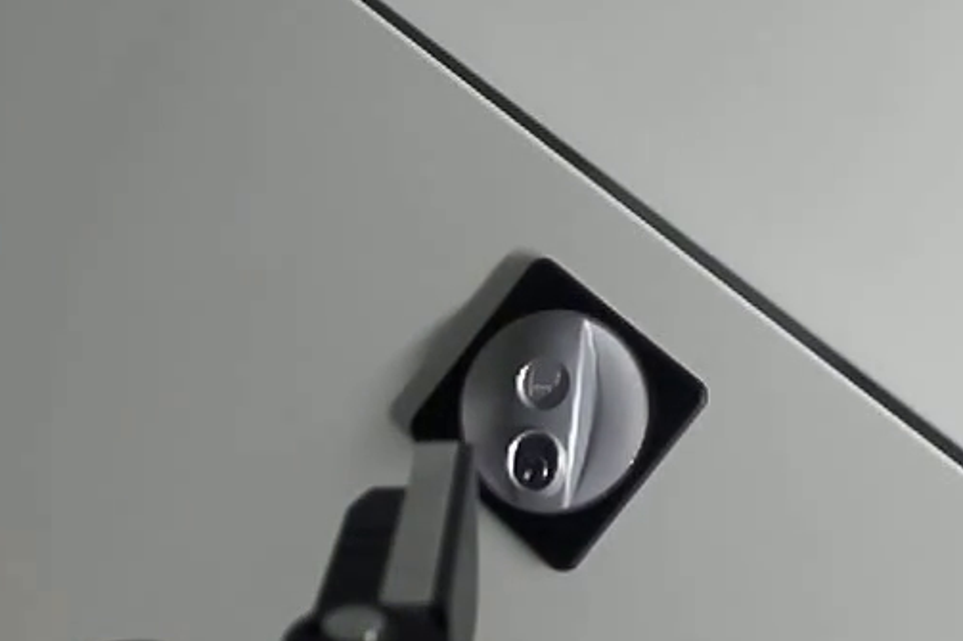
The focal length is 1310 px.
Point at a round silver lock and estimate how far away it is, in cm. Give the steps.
Location: (558, 381)
Opposite edges: (517, 319), (593, 501)
Size in pixels = sqrt((593 - 517)^2 + (501 - 319)^2) = 197 px
True size ≈ 7.8 cm
Distance = focal length * true size / size in pixels = 1310 * 7.8 / 197 = 51.9 cm
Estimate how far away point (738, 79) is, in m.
0.520
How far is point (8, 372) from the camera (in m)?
0.593
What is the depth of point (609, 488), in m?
0.494
